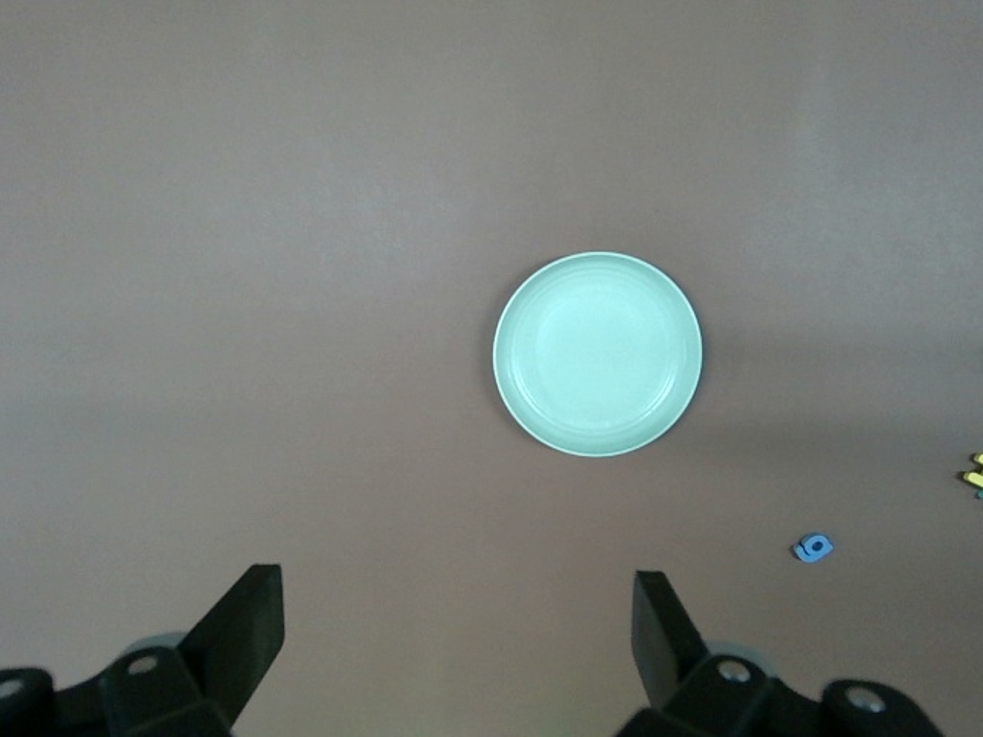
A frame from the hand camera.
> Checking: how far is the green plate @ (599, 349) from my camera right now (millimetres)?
It's about 593 mm away.
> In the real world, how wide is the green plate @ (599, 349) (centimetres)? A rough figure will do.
Roughly 20 cm.
